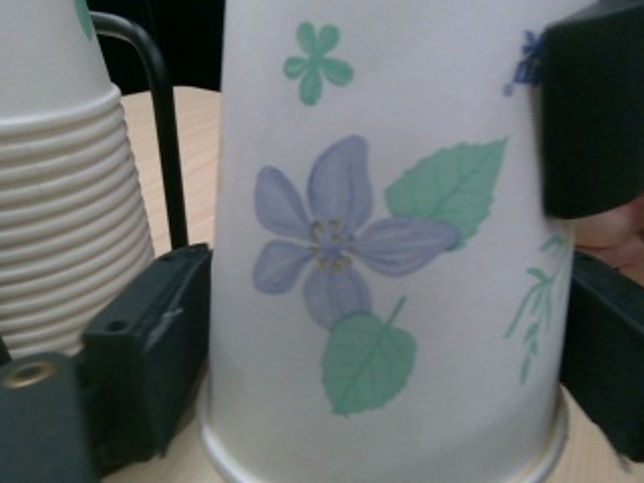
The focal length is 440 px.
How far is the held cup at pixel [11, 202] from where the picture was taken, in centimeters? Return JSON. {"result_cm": 10.7}
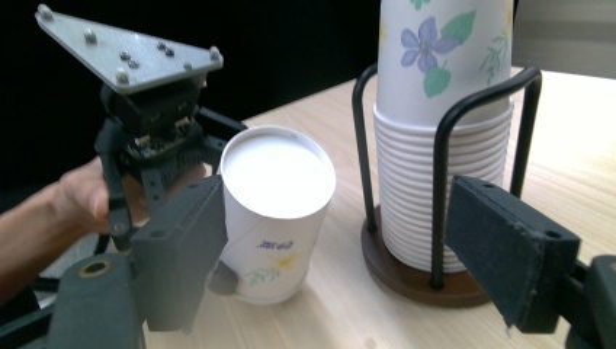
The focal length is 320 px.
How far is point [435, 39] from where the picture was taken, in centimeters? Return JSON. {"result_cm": 13.8}
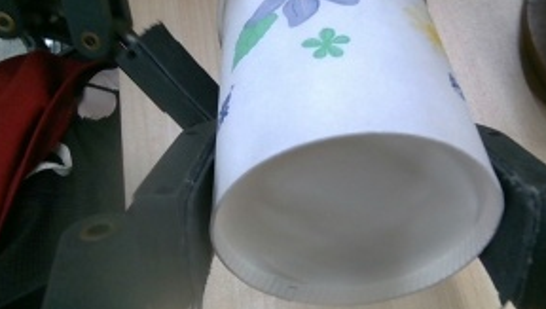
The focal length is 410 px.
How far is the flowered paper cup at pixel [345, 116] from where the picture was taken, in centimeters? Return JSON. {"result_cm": 5.5}
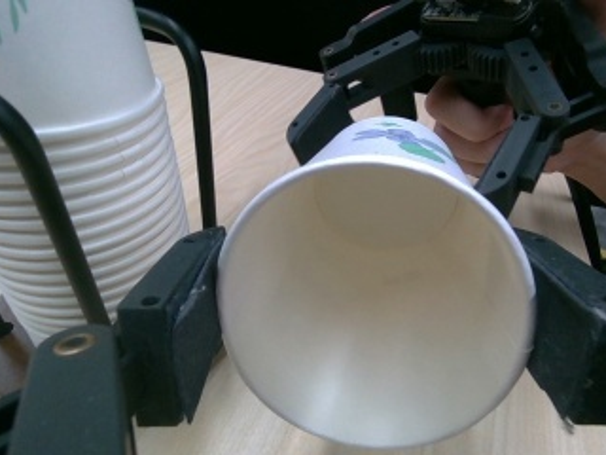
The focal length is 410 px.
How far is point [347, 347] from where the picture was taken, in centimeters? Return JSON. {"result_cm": 10.4}
